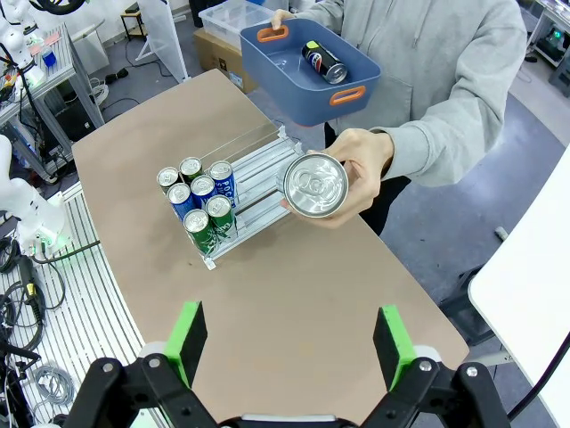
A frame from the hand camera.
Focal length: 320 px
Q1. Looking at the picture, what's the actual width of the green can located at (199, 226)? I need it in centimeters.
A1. Approximately 4.9 centimeters.

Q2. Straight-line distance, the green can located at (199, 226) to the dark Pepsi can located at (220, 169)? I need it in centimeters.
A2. approx 14.1 centimeters

